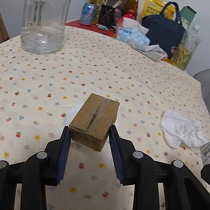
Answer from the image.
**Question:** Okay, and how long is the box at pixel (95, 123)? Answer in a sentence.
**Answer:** Along its longest axis, the box at pixel (95, 123) measures 1.9 inches.

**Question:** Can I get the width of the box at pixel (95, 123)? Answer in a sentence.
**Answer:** A gripper closing on the box at pixel (95, 123) needs an opening of about 1.2 inches.

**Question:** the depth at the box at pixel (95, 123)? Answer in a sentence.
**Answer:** The camera sees the box at pixel (95, 123) at a depth of 4.5 inches.

